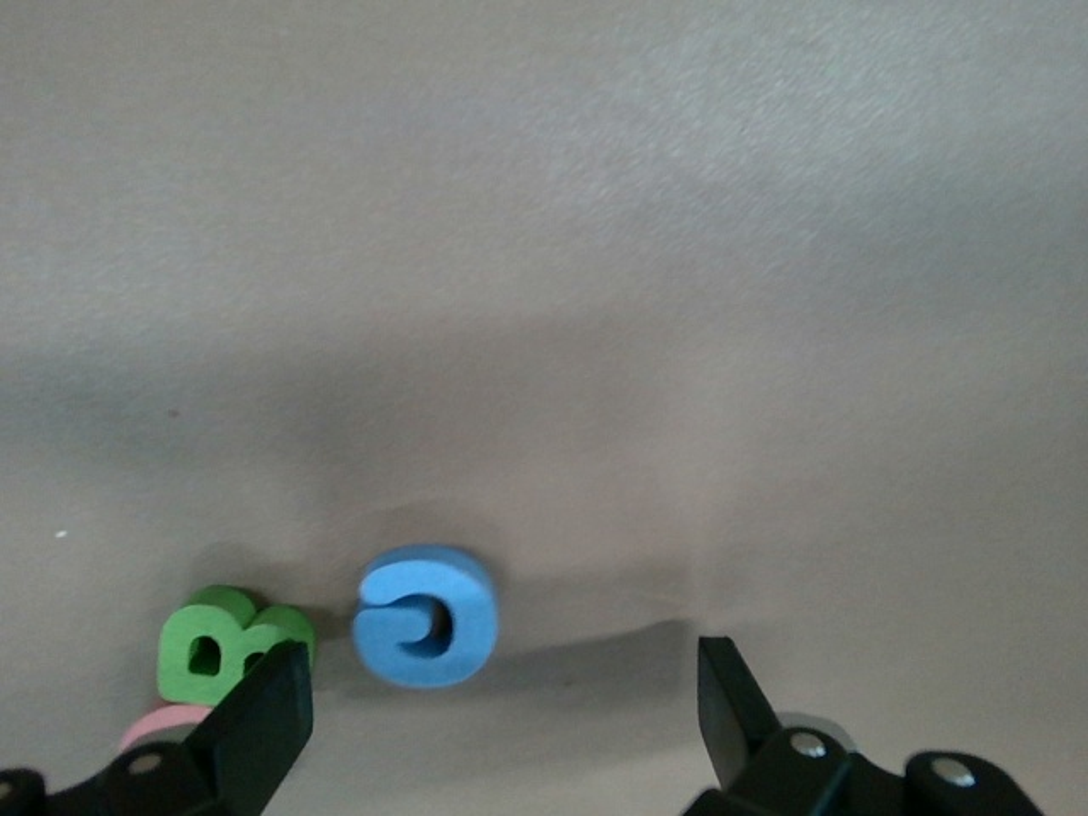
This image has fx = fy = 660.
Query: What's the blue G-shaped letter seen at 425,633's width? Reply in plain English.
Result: It's about 3.1 centimetres across.
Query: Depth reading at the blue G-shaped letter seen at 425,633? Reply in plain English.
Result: It's about 14.5 centimetres away.
